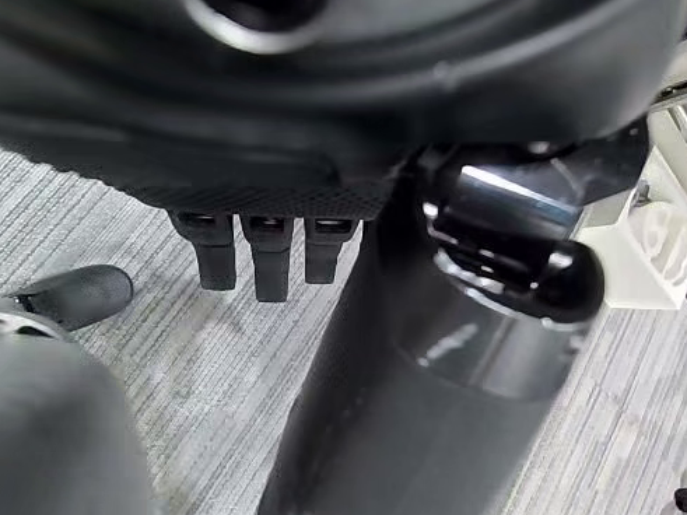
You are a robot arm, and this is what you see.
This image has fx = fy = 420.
How far into the scene is the surface at (673,435), counting from the camera? In centimetres, please. Leave out the unit. -> 111.5
i need the depth for the surface at (347,328)
In centimetres, please. Leave out the unit. -> 7.0
How far does the camera sit from the surface at (133,335)? In centimetres, please. Leave out the unit. -> 57.6
Of the surface at (199,332) and the surface at (605,119), which is a longer way from the camera? -> surface at (199,332)
For this image, determine the depth of the surface at (356,288). In centimetres, please. Leave out the unit. -> 7.0
Depth estimate for the surface at (683,392), please. In centimetres, please. Leave out the unit. -> 113.5
Could you tell me how far apart the surface at (673,435) and the surface at (356,288) really are? In centimetres, please. Leave out the unit. -> 143.2
